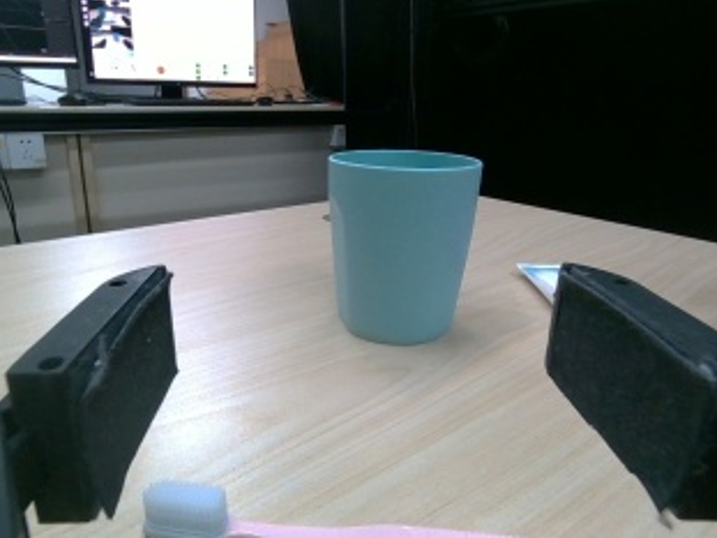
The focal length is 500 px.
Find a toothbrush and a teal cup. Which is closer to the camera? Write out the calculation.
Toothbrush: pixel (185, 509), depth ≈ 15.8 cm
Teal cup: pixel (404, 195), depth ≈ 24.9 cm
Comparison: 15.8 < 24.9
Closer: toothbrush
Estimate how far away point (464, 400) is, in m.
0.235
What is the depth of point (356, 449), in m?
0.202
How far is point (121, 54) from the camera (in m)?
1.638
